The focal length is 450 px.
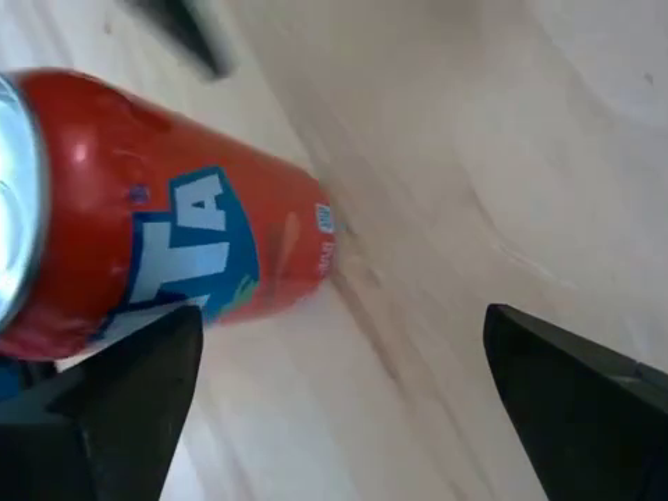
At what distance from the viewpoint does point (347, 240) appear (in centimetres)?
18.4

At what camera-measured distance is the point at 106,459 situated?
0.061m

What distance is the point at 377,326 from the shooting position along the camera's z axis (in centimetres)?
17.8

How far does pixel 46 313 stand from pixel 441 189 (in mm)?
134

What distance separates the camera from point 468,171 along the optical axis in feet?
0.546

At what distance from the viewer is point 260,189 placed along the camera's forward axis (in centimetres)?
12.4

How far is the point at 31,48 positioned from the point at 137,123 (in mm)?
260

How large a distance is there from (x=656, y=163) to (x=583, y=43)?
1.80 inches

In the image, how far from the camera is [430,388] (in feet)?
0.554

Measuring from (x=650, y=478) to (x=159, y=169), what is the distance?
0.097 meters

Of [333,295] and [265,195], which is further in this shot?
[333,295]

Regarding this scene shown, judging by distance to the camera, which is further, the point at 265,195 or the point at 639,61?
the point at 639,61

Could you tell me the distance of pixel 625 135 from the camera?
5.81 inches

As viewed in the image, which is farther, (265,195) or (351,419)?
(351,419)

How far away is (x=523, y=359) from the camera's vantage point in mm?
95

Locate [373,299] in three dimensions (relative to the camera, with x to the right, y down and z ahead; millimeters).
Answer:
(15, 19, 179)

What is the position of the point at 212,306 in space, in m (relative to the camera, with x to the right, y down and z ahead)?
(-0.030, 0.014, 0.109)
